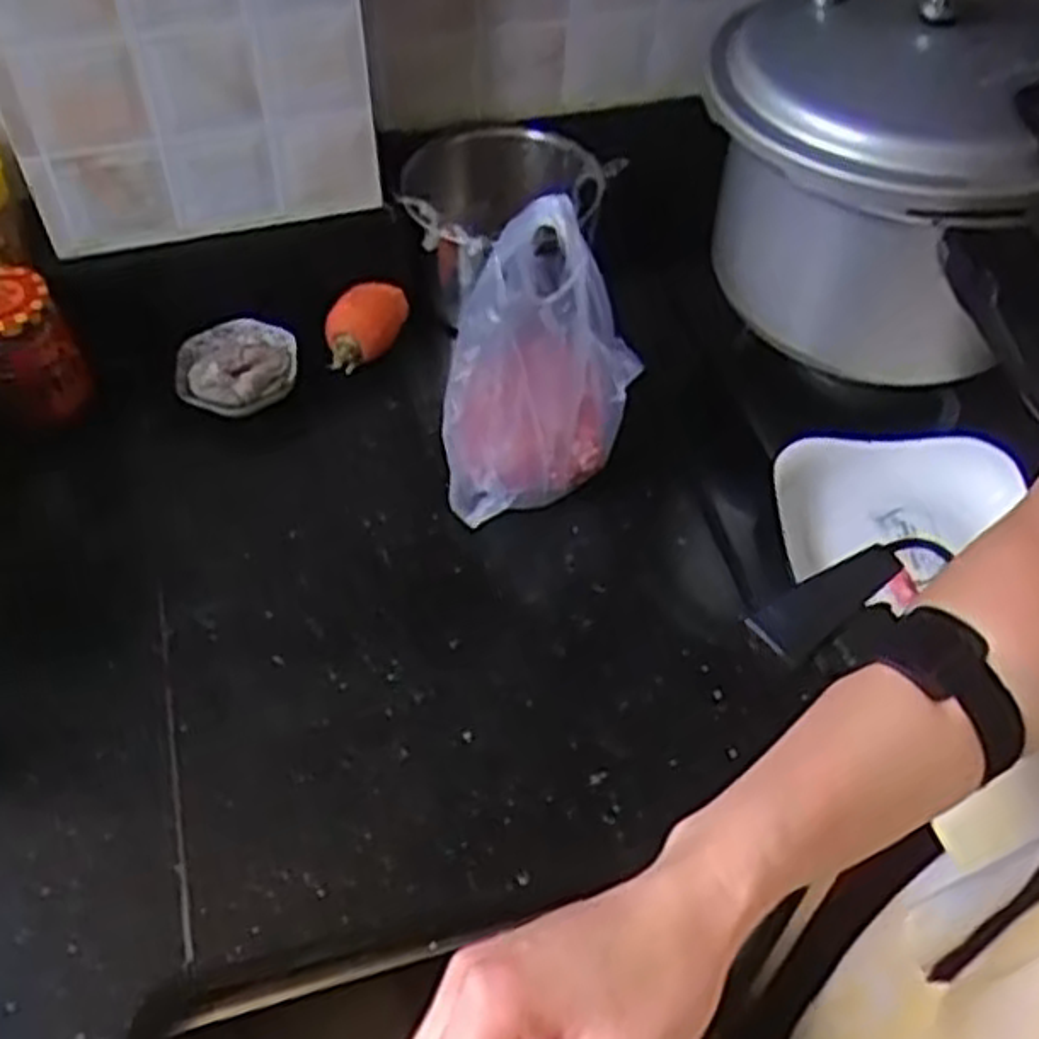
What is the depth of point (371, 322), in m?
0.84
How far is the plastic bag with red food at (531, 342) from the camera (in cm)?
71.3
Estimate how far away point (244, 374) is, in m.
0.82
